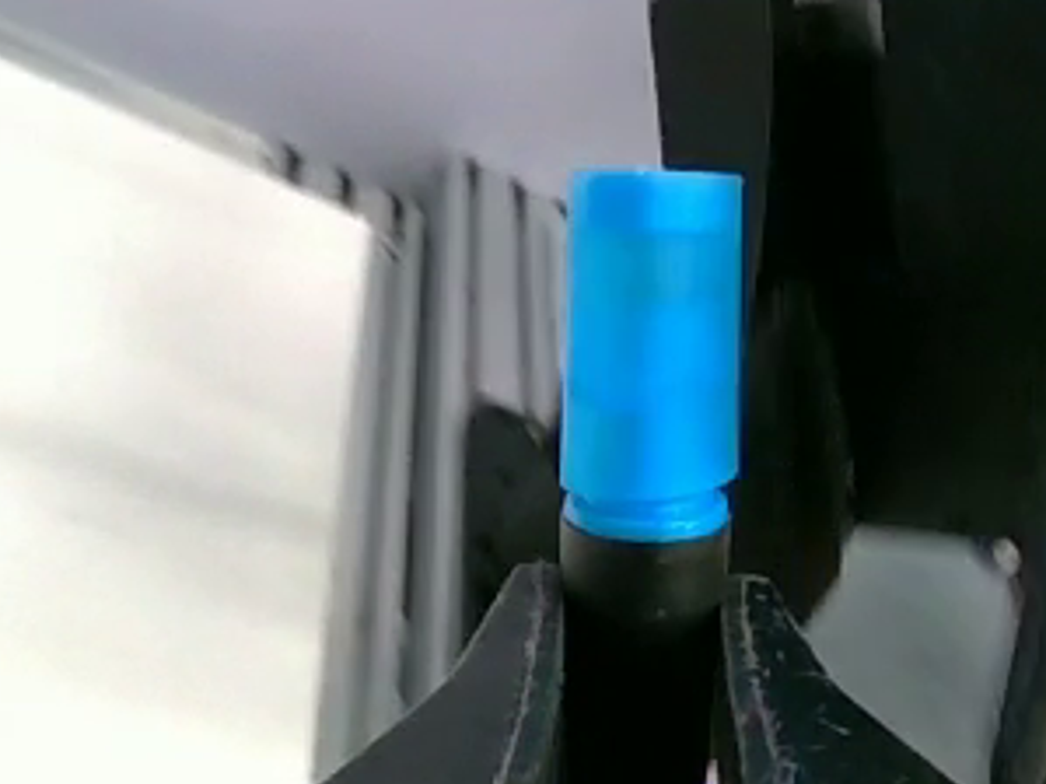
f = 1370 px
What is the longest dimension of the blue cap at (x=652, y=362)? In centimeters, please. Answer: 3.5
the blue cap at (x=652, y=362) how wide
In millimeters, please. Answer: 17
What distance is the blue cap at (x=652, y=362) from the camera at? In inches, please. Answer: 5.1
